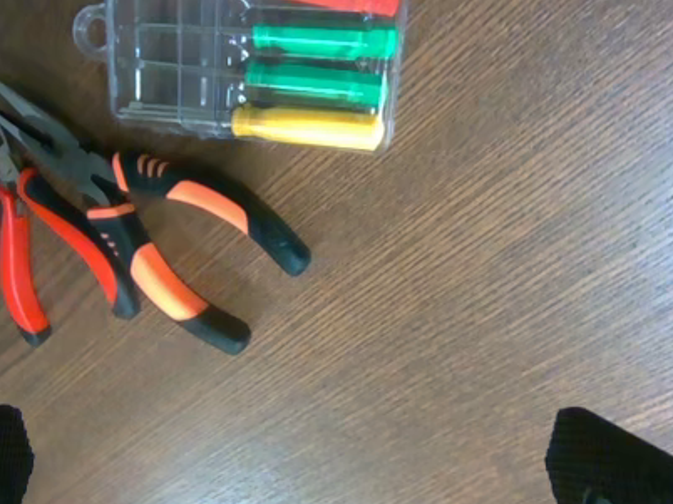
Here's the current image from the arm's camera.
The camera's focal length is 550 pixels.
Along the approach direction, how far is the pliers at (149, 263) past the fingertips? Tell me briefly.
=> The pliers at (149, 263): 138 mm.
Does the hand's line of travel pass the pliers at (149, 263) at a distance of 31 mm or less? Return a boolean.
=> False
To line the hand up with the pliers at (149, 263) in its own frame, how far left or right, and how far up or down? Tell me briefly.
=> Go 60 mm left and 38 mm down.
